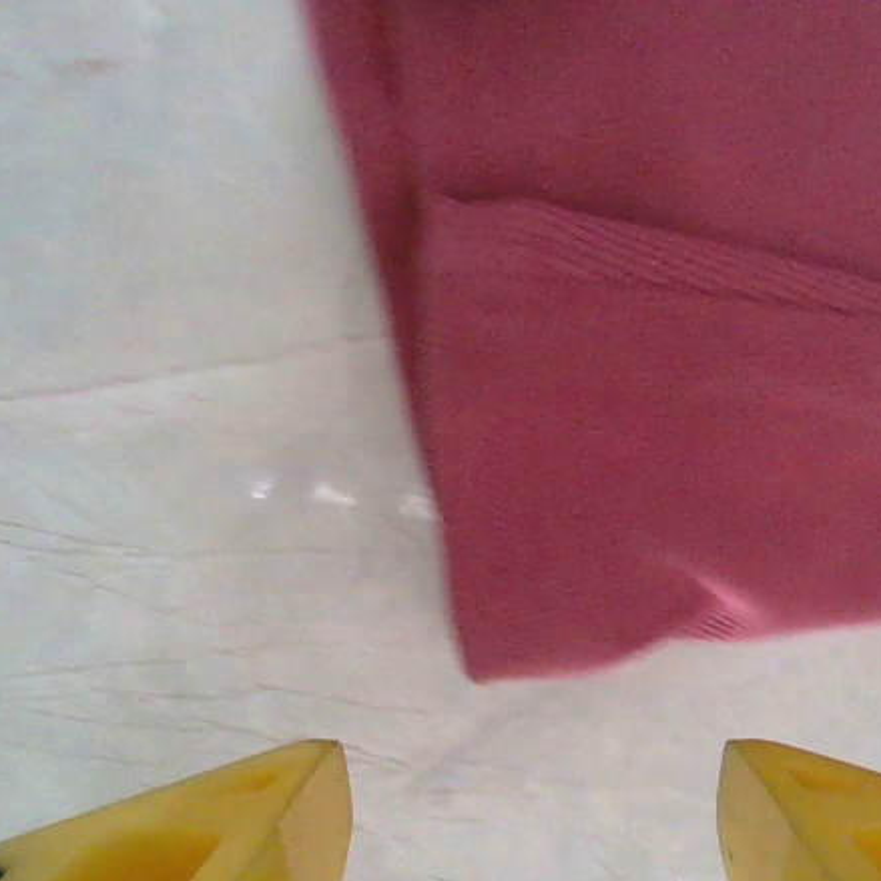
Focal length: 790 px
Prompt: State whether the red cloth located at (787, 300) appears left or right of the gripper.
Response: Right

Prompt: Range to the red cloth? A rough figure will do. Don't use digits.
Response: Fourteen centimetres

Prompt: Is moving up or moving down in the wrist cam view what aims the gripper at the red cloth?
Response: Up

